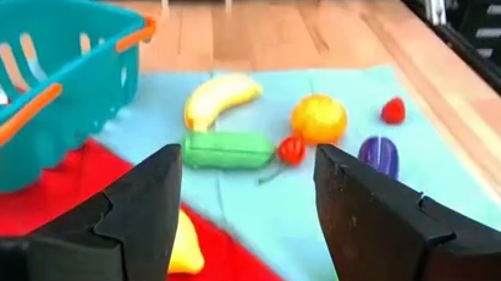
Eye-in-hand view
<question>Which side of the image has the purple eggplant near (376, 155) in it, right or left?</question>
<answer>right</answer>
<question>Which way, left or right, should you tell someone standing in front of the camera and facing it to turn so the purple eggplant near (376, 155) is straight ahead?</question>
<answer>left</answer>
